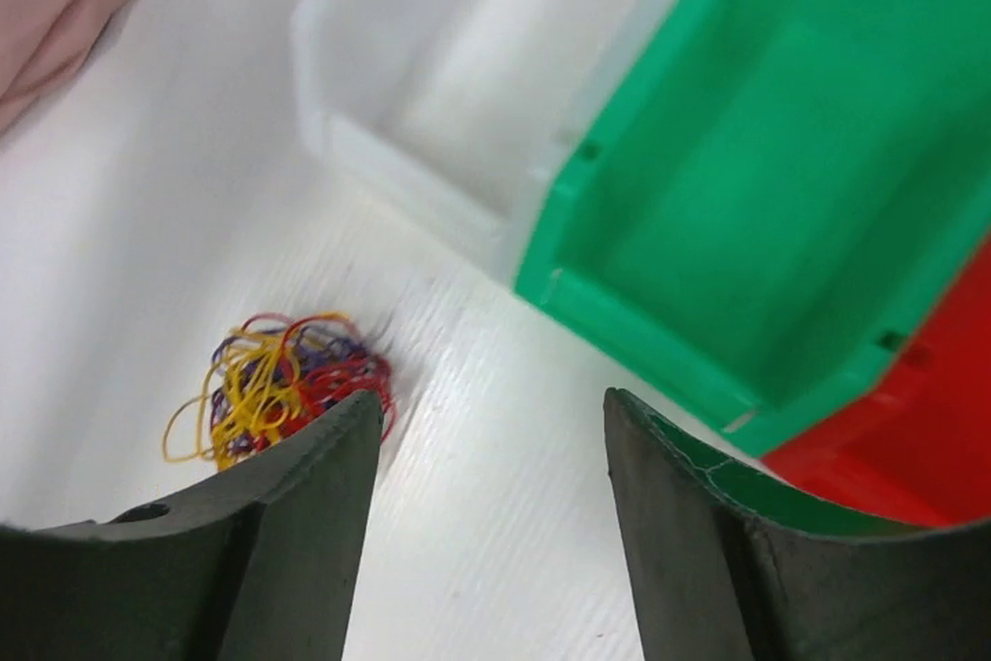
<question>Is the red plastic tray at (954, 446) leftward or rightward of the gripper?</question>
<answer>right</answer>
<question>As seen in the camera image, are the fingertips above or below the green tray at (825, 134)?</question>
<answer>below</answer>
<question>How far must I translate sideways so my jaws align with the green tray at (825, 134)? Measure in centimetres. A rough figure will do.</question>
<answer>right by 15 centimetres</answer>
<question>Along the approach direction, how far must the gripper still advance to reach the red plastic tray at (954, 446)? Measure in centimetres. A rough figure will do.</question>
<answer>4 centimetres</answer>
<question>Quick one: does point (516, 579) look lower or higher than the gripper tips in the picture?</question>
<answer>lower</answer>
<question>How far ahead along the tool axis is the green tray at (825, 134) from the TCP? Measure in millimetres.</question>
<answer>148 millimetres</answer>
